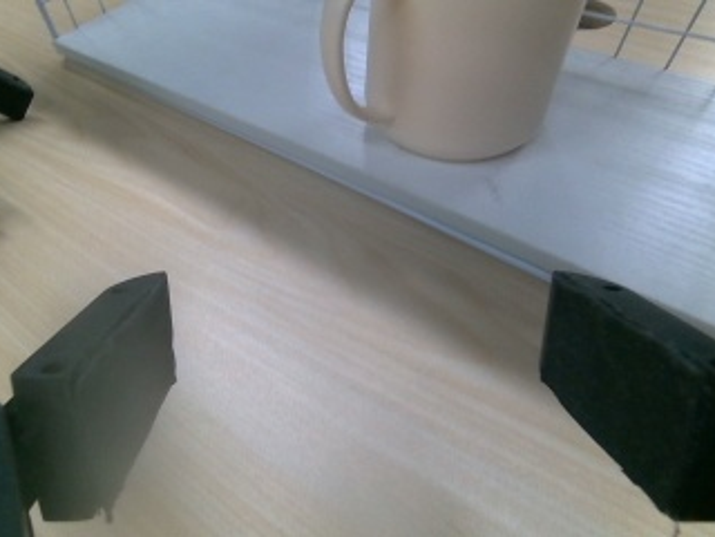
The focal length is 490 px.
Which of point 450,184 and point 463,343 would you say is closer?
point 463,343

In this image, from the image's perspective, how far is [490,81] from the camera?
186 millimetres

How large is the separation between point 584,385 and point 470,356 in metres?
0.090

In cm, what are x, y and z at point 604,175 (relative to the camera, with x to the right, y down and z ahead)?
(10.5, -4.0, 21.8)

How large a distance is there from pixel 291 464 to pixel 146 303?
94 millimetres

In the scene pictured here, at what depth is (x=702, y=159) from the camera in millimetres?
225

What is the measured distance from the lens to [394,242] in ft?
0.702

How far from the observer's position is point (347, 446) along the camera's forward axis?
0.160 metres

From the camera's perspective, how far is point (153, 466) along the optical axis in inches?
6.05

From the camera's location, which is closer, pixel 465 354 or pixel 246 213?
pixel 465 354

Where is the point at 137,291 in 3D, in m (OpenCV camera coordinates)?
(-0.040, 0.004, 0.085)

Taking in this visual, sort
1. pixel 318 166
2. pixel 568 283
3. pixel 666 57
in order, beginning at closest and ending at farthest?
1. pixel 568 283
2. pixel 318 166
3. pixel 666 57

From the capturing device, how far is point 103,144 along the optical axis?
25.7 cm

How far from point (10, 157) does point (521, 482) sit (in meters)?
0.290

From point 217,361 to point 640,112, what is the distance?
228mm

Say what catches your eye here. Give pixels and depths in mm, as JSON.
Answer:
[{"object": "mug", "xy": [454, 68], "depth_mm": 183}]

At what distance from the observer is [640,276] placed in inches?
7.24

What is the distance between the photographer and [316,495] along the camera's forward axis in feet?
0.493
